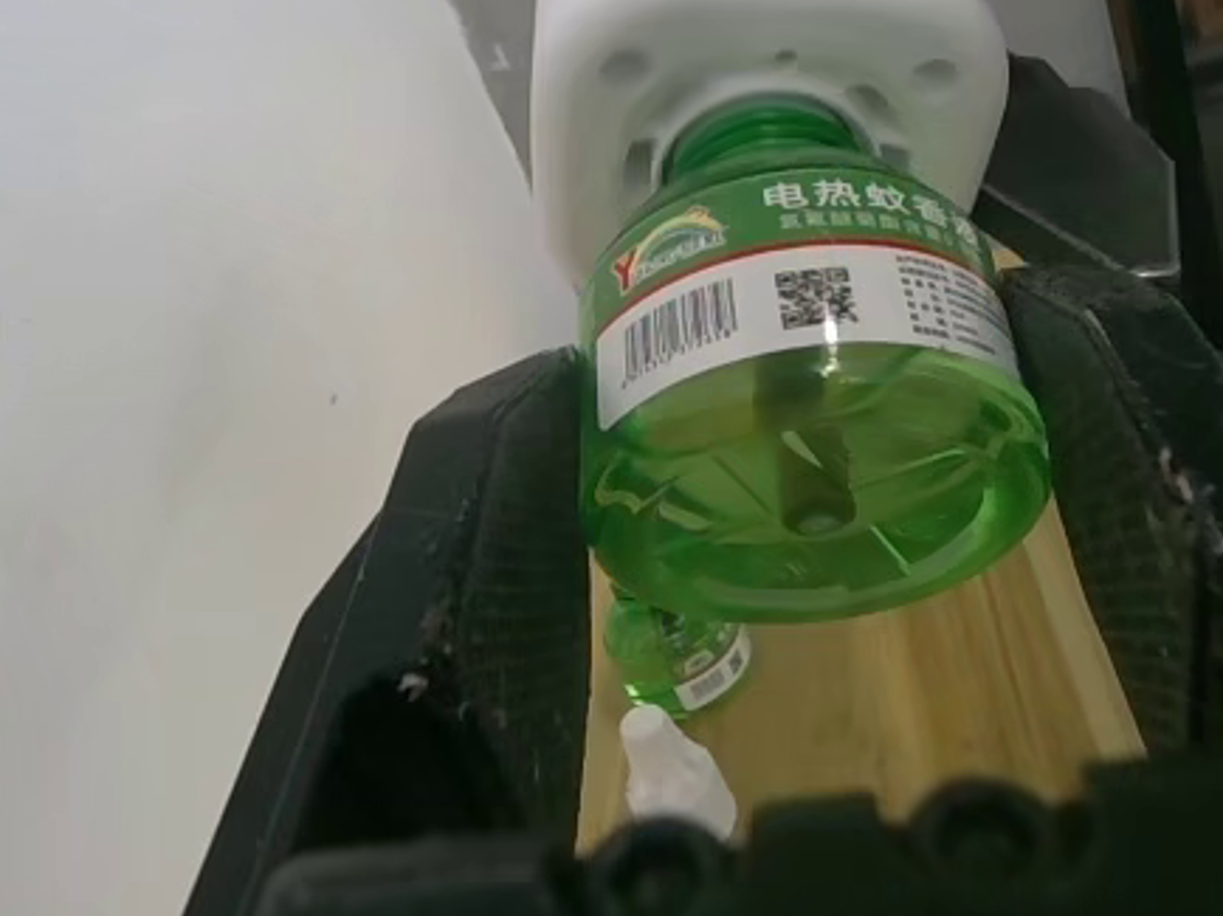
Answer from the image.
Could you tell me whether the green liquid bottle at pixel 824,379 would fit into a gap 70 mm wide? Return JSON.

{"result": true}

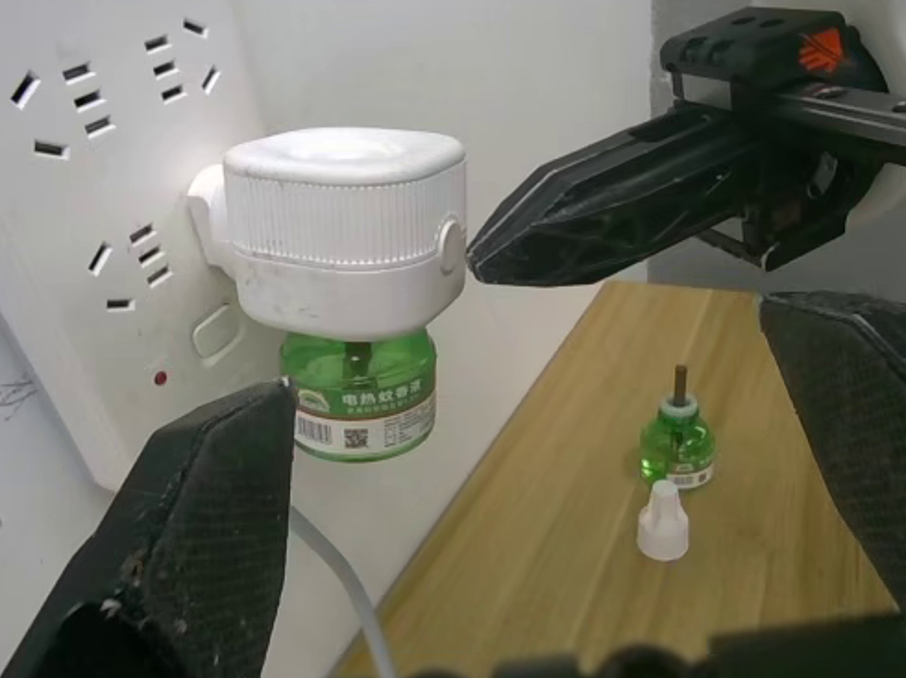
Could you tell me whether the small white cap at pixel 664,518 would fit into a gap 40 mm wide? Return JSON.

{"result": true}

